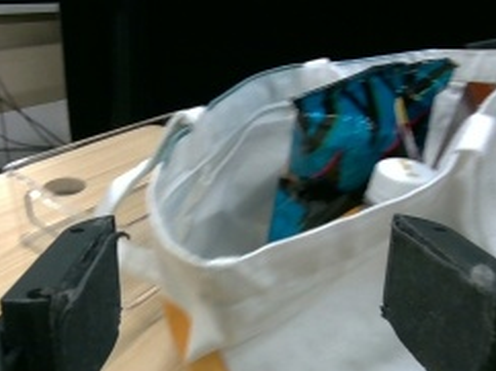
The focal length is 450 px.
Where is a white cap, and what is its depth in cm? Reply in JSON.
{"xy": [398, 179], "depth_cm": 21.0}
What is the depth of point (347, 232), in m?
0.175
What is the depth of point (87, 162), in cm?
60.1
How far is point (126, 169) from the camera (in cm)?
59.5
